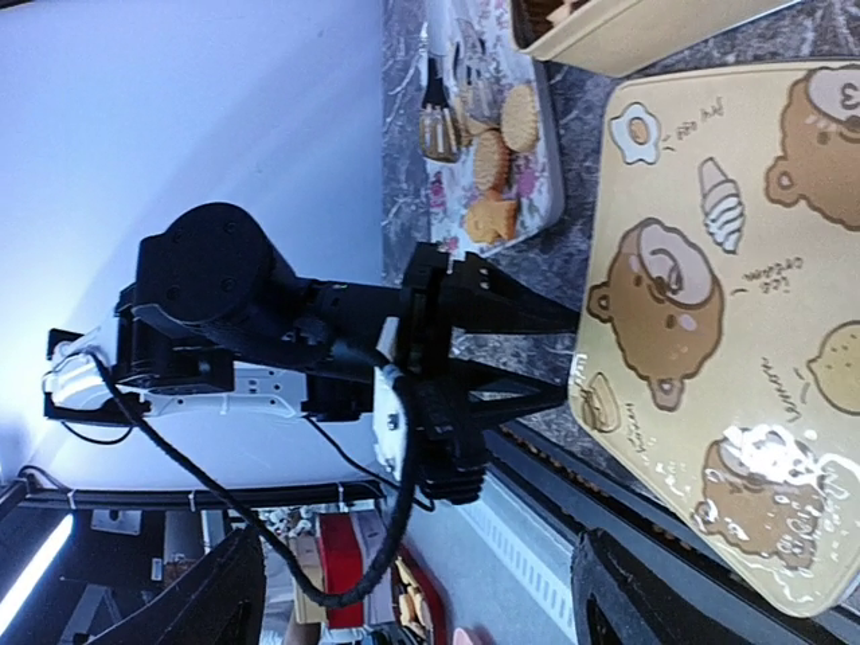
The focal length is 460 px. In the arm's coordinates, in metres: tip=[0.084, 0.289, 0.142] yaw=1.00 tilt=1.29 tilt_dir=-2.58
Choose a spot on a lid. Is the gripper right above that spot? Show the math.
Lid: at (715, 372)
Going straight down, the gripper lands at: (752, 462)
Offset right in the image ≈ -0.022 m
Offset up in the image ≈ 0.031 m
Image right, in the arm's axes = (cos(yaw), sin(yaw)) = (cos(1.00), sin(1.00)) = (0.540, 0.841)
Image up, in the arm's axes = (-sin(yaw), cos(yaw)) = (-0.841, 0.540)
Move = offset right · image right + offset up · image up = -0.022 · (0.540, 0.841) + 0.031 · (-0.841, 0.540) = (-0.038, -0.002) m
Target = tip + move = (0.084, 0.289) + (-0.038, -0.002) = (0.046, 0.287) m
Distance to move = √((-0.038)² + (-0.002)²) = 0.038 m
Lined up (within 0.02 m)? 0.038 ≥ 0.02, so no
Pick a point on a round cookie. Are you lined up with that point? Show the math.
Round cookie: at (520, 133)
Going straight down, the gripper lands at: (752, 462)
Offset right in the image ≈ -0.166 m
Offset up in the image ≈ 0.172 m
Image right, in the arm's axes = (cos(yaw), sin(yaw)) = (cos(1.00), sin(1.00)) = (0.540, 0.841)
Image up, in the arm's axes = (-sin(yaw), cos(yaw)) = (-0.841, 0.540)
Move = offset right · image right + offset up · image up = -0.166 · (0.540, 0.841) + 0.172 · (-0.841, 0.540) = (-0.234, -0.047) m
Target = tip + move = (0.084, 0.289) + (-0.234, -0.047) = (-0.150, 0.242) m
Distance to move = √((-0.234)² + (-0.047)²) = 0.239 m
Lined up (within 0.02 m)? 0.239 ≥ 0.02, so no
